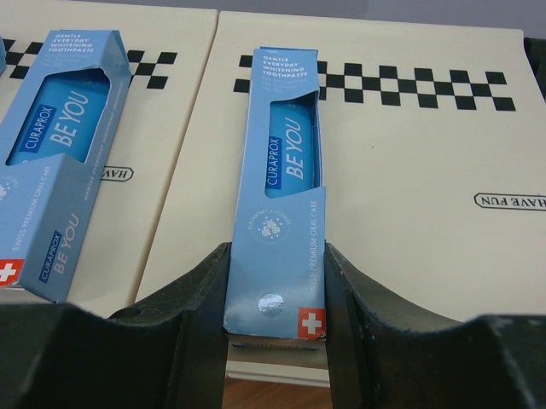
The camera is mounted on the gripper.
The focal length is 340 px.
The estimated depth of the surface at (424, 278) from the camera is 6.3 inches.
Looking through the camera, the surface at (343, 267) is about 4.3 inches away.
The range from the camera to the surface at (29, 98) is 6.7 inches.
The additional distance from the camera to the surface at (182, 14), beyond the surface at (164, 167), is 2.7 inches.
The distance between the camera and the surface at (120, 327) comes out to 1.7 inches.
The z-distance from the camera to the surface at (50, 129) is 6.6 inches.
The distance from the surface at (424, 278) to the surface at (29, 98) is 8.6 inches.
